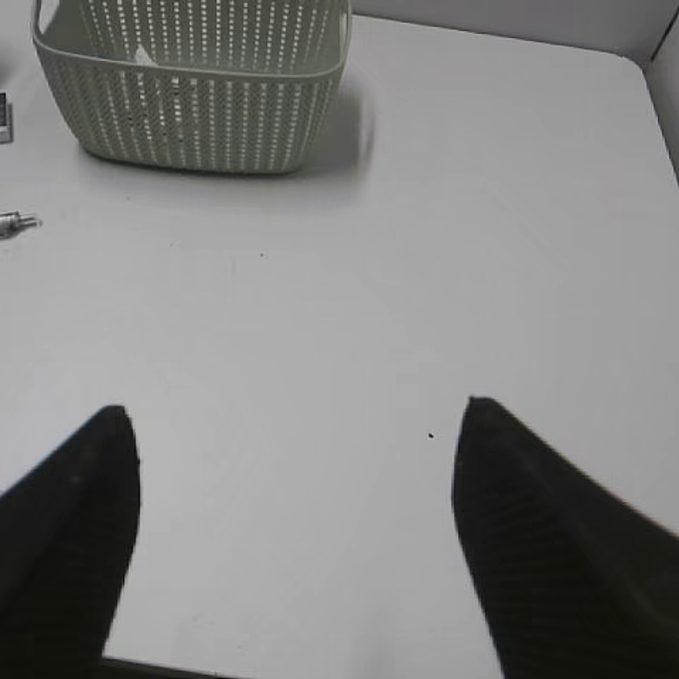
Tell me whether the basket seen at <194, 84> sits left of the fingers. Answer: yes
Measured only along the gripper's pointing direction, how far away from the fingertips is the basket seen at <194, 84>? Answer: 0.356 m
